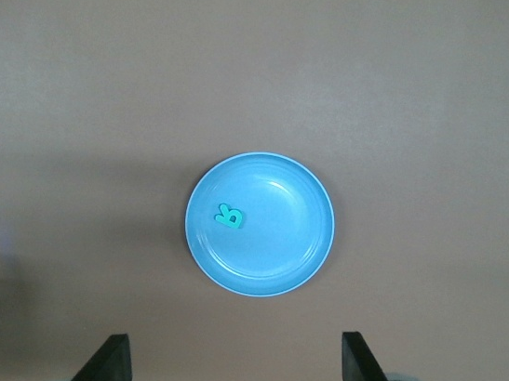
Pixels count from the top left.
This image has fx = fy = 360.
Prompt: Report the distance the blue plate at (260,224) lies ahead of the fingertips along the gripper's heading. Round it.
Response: 33 centimetres

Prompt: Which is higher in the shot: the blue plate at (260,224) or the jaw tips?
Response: the blue plate at (260,224)

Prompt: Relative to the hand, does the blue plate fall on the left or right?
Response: right

